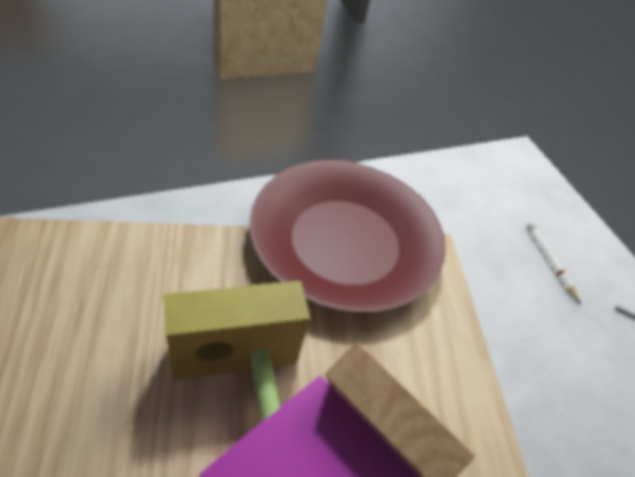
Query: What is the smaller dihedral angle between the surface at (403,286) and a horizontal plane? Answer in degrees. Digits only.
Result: 27
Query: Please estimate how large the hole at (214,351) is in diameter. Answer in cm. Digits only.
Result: 2.3
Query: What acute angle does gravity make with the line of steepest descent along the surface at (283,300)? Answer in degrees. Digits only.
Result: 90
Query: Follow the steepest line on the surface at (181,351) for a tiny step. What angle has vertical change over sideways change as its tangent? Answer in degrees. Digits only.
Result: 90
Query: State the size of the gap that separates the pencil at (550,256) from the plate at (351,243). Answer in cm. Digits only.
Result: 9.5
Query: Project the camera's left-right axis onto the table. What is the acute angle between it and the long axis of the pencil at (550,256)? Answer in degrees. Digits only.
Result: 75
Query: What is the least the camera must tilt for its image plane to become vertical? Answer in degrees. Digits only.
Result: 48
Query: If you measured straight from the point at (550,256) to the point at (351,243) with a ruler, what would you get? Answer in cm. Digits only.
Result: 17.4
